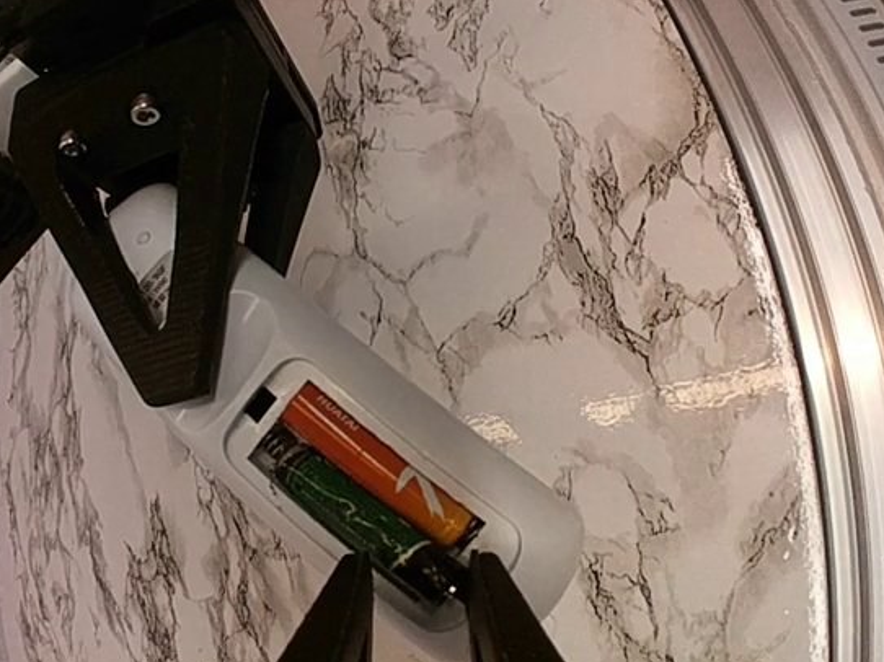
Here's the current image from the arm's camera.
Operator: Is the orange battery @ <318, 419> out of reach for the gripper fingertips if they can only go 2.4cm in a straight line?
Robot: Yes
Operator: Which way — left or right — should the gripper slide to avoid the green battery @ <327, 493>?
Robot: right
